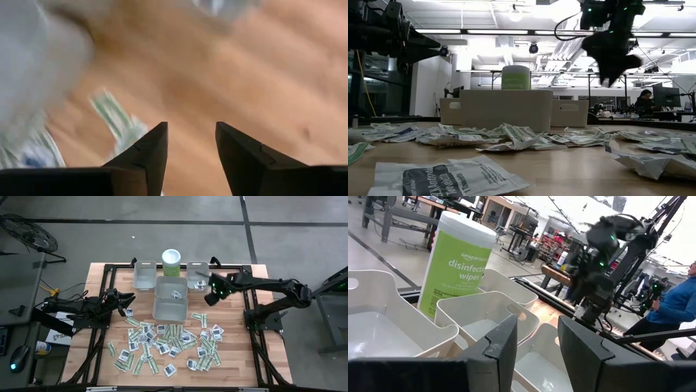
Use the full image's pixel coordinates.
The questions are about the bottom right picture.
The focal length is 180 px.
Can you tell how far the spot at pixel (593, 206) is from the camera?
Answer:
451.5 centimeters.
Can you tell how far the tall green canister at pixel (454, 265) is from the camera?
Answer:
31.0 centimeters.
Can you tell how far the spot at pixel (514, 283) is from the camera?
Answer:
57.6 centimeters.
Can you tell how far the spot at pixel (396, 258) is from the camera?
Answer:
247.8 centimeters.
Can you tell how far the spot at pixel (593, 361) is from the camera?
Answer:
6.5 centimeters.
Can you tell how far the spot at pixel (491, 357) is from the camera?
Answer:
5.9 centimeters.
